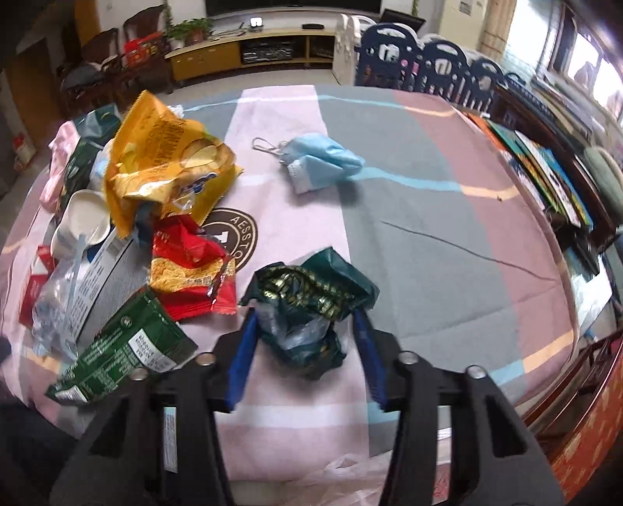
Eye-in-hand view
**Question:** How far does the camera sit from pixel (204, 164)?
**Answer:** 18 cm.

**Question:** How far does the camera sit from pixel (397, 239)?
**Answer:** 20 cm.

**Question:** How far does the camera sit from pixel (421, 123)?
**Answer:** 31 cm.

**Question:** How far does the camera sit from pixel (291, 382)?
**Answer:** 14 cm.

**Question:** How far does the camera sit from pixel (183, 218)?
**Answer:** 16 cm.

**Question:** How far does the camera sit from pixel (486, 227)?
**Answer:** 21 cm.

